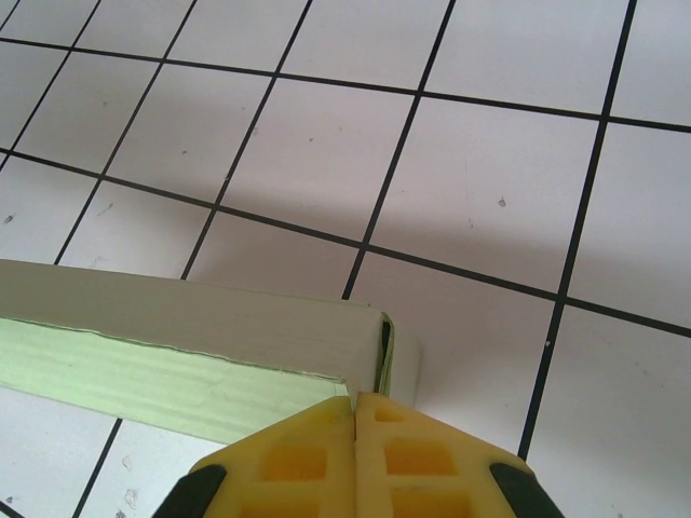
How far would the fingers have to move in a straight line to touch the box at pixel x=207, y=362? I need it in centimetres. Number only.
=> 3.6
